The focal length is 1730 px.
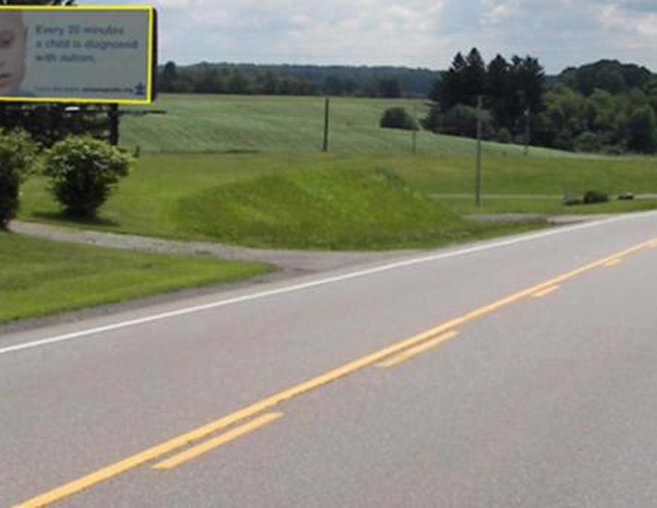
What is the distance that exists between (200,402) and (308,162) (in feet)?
177

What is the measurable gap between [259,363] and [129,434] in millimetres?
4502

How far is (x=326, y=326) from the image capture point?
2032 cm

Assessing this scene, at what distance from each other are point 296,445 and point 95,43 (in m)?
50.4

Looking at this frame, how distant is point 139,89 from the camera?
60.4 m

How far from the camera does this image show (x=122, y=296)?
23946mm

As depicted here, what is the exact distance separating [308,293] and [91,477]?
49.9ft

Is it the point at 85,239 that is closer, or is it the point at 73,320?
the point at 73,320

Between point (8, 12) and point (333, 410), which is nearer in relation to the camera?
point (333, 410)

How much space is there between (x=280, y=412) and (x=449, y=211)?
48.1 meters

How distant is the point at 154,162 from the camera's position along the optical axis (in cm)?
6684

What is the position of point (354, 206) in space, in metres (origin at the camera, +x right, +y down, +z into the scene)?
(0.78, -1.43, 52.46)

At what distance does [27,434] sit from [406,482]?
300 cm

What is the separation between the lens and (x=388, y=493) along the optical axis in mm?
10034

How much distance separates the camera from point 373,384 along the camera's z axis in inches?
589

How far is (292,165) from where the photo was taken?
2515 inches

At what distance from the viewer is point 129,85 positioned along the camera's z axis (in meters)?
60.4

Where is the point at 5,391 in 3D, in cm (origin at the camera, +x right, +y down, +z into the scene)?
(-268, 114, 1425)

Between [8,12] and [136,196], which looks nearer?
[136,196]

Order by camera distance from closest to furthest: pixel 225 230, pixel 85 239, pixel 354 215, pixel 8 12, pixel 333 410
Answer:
1. pixel 333 410
2. pixel 85 239
3. pixel 225 230
4. pixel 354 215
5. pixel 8 12

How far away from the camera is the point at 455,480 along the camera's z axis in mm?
10498

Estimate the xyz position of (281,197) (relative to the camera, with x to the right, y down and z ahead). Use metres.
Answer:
(-1.35, -1.62, 49.85)

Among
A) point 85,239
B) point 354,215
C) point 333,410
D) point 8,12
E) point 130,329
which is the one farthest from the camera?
point 8,12
